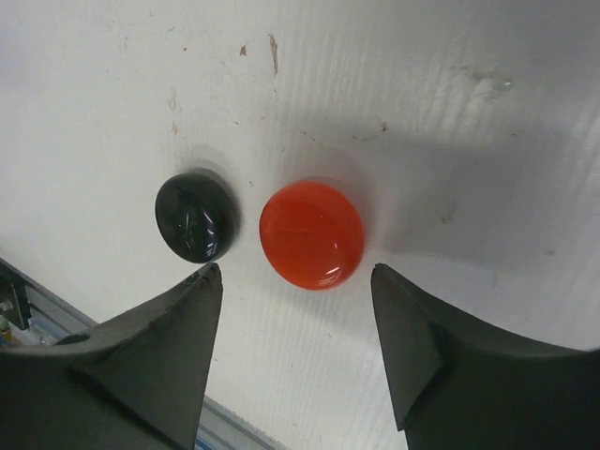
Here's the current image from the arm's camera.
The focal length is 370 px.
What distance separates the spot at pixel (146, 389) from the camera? The depth is 0.077 metres.
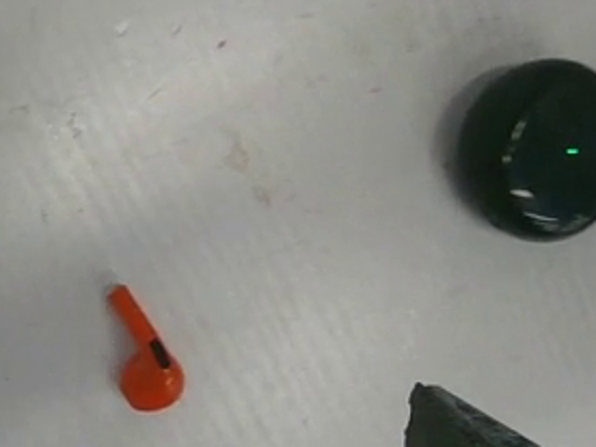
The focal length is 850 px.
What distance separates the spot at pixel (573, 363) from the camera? The depth is 0.268 metres.
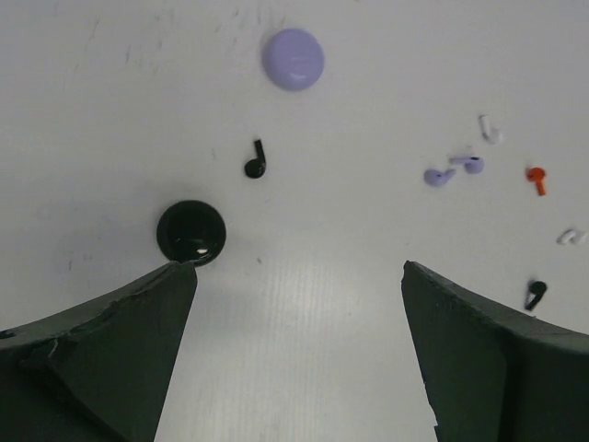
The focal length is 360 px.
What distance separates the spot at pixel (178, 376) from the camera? The depth is 0.260 metres.
